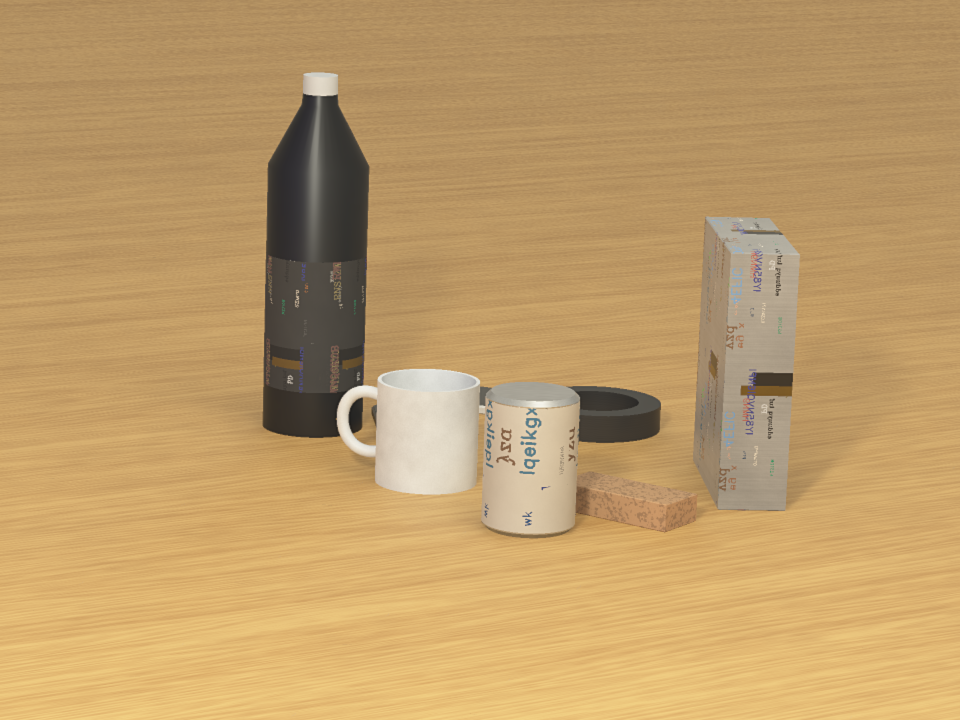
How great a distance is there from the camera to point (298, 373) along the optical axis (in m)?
2.845

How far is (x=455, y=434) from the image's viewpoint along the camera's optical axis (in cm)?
268.1

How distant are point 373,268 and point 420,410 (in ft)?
3.121

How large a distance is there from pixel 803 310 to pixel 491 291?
1.089 feet

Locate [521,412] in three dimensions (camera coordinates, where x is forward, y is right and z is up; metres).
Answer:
(2.542, 0.032, -0.041)

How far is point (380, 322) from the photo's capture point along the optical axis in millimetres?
3333

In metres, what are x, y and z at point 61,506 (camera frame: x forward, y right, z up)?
(2.611, -0.332, -0.116)

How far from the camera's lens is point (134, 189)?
4046 millimetres

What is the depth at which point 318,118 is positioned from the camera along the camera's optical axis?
281.9cm

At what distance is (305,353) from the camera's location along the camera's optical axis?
2.840 meters

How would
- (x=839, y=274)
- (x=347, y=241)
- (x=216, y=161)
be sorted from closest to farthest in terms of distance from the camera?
(x=347, y=241) → (x=839, y=274) → (x=216, y=161)

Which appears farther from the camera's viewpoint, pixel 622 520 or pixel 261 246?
pixel 261 246

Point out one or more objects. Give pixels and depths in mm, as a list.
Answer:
- bottle (315, 269): 2824 mm

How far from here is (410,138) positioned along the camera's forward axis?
14.825 ft

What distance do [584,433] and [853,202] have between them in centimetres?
134.2

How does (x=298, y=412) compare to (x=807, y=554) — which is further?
(x=298, y=412)

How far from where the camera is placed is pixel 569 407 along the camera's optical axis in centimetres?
255.3

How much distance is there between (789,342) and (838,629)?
0.349m
